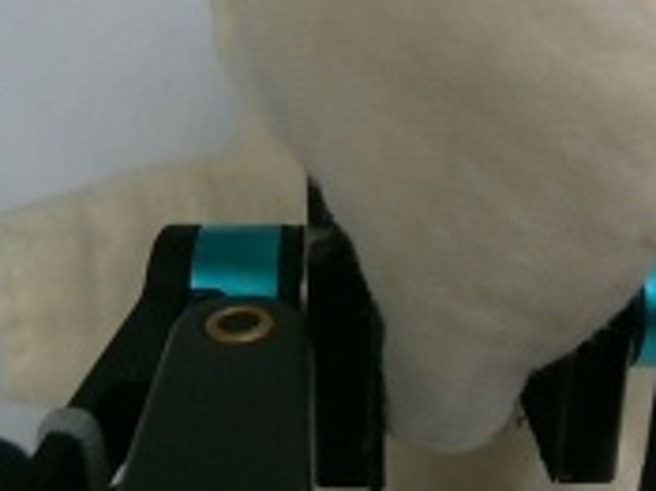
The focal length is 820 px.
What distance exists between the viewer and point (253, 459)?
0.190 feet

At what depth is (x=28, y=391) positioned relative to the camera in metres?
0.151

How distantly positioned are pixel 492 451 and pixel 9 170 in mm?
115

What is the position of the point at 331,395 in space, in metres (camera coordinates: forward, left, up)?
(0.089, 0.000, -0.016)

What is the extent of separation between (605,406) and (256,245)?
0.041 m

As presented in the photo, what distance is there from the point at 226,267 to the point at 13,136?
0.369 feet

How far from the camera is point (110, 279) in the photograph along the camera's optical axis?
6.33 inches

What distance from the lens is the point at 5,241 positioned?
168 millimetres

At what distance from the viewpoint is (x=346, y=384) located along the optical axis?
0.088 meters

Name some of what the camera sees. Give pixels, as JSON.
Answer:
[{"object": "cloth", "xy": [477, 73]}]

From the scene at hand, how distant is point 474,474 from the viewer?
0.431 ft

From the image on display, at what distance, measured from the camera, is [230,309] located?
0.075 meters

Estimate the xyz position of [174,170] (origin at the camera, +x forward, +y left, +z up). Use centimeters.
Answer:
(17.0, 3.2, 1.6)

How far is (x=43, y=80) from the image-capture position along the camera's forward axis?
0.185 m
